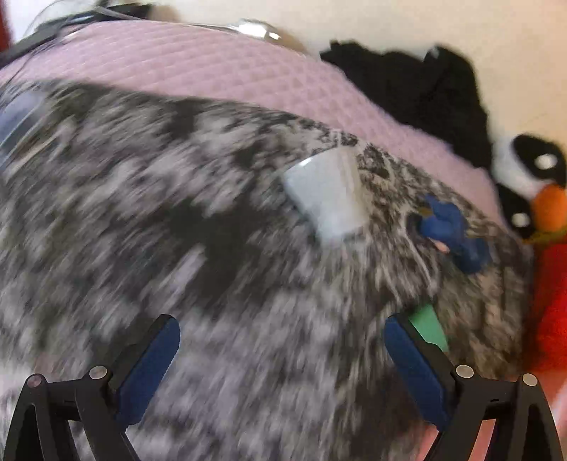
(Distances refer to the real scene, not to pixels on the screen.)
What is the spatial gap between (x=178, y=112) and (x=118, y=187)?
0.354ft

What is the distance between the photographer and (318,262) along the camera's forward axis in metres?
0.211

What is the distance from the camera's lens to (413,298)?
244mm

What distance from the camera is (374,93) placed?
0.318 metres

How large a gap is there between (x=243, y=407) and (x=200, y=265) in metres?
0.124

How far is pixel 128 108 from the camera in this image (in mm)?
191

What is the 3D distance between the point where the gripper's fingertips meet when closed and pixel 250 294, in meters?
0.056

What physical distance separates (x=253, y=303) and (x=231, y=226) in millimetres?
67

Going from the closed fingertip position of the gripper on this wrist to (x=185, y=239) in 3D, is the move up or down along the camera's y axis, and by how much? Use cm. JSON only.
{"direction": "up", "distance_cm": 3.2}

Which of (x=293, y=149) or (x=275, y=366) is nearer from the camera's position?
(x=275, y=366)

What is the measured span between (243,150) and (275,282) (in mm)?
132

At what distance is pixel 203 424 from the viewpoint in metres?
0.133

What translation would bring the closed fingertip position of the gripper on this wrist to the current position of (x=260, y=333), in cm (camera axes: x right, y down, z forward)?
(-1.1, 4.4, 4.4)

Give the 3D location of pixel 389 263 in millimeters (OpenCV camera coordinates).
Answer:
(135, 32, 245)

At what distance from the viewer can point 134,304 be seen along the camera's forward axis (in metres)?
0.147

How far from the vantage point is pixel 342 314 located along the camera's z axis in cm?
20.4

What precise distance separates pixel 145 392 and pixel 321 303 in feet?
0.536

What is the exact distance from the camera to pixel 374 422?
17.5 cm

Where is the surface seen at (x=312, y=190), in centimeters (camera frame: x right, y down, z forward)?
(3.0, -3.7, 18.1)

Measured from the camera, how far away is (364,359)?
0.646 ft

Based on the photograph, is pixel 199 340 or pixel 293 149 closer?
pixel 199 340

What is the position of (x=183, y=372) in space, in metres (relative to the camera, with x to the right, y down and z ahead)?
(-0.070, 0.104, 0.144)

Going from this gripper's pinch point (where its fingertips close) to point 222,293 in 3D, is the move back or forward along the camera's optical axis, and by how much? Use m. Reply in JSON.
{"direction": "forward", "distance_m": 0.044}

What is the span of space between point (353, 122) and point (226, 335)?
0.331 m
